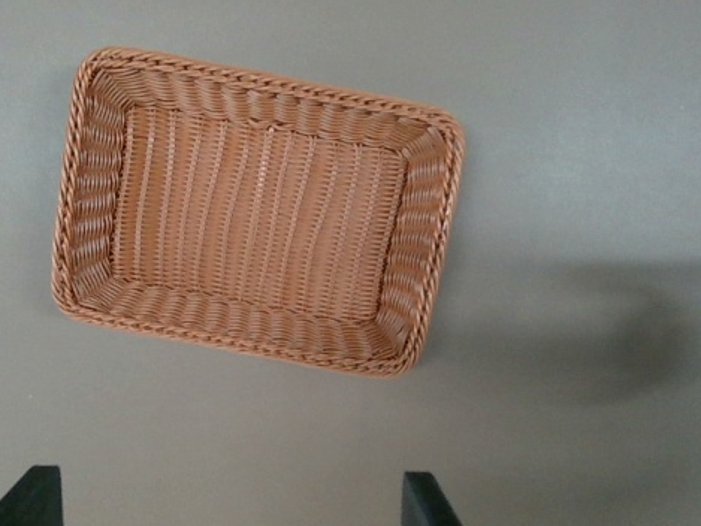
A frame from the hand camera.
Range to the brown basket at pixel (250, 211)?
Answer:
Roughly 575 mm.
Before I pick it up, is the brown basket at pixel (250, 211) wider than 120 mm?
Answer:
Yes.
